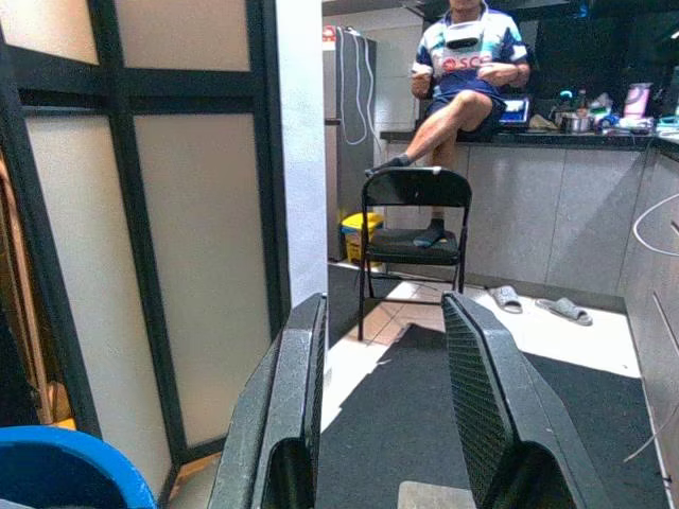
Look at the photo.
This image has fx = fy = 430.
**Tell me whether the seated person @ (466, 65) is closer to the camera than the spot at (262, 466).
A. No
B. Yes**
A.

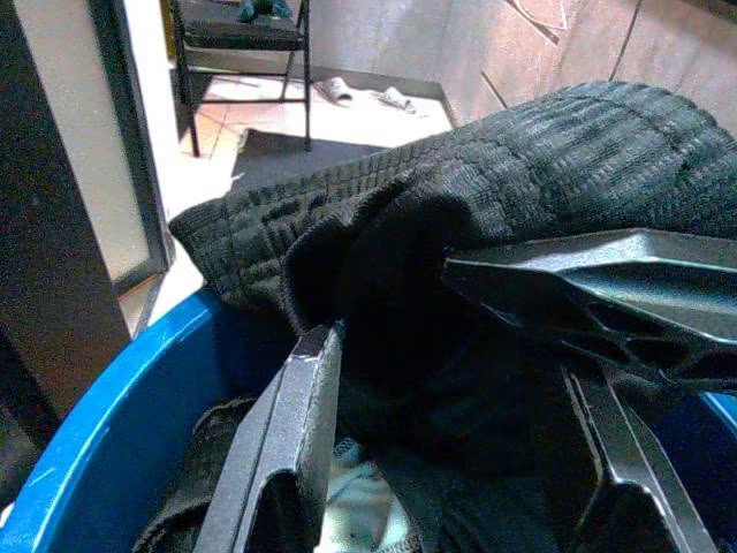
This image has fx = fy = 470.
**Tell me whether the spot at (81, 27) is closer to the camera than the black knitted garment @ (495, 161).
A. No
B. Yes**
A.

